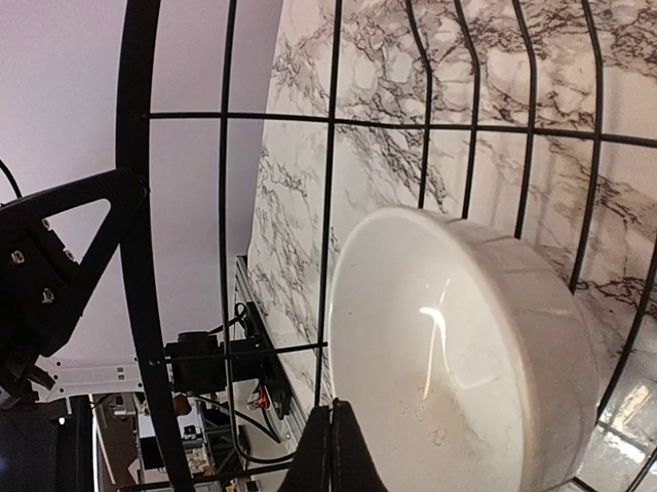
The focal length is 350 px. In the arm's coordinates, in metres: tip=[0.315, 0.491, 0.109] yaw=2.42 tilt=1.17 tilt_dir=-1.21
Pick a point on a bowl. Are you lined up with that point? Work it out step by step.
Bowl: pixel (461, 349)
Spot straight below the gripper: (522, 354)
Gap right in the image ≈ -0.025 m
Gap up in the image ≈ 0.001 m
Image right, in the arm's axes = (cos(yaw), sin(yaw)) = (cos(2.42), sin(2.42)) = (-0.751, 0.661)
Image up, in the arm's axes = (-sin(yaw), cos(yaw)) = (-0.661, -0.751)
Move = gap right × image right + gap up × image up = -0.025 × (-0.751, 0.661) + 0.001 × (-0.661, -0.751) = (0.018, -0.017) m
New position = tip + move = (0.315, 0.491) + (0.018, -0.017) = (0.333, 0.474) m
Length of the move = √(0.018² + (-0.017)²) = 0.025 m
Lined up (within 0.02 m)? 0.025 ≥ 0.02, so no
